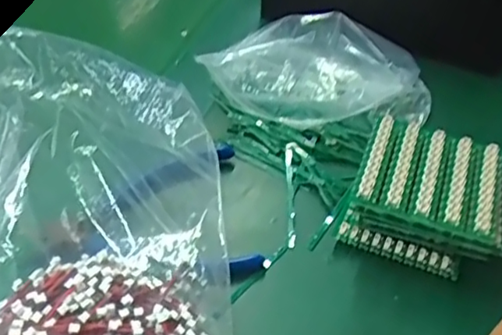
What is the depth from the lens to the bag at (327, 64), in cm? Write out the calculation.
Opposite edges: (210, 76), (417, 65)
Physical size parallel to the image plane: about 16.3 cm
Size in the image = sqrt((417 - 210)^2 + (76 - 65)^2) = 207 px
Focal length: about 580 px
Depth = focal length * physical size / size in the image = 580 * 16.3 / 207 = 45.7 cm
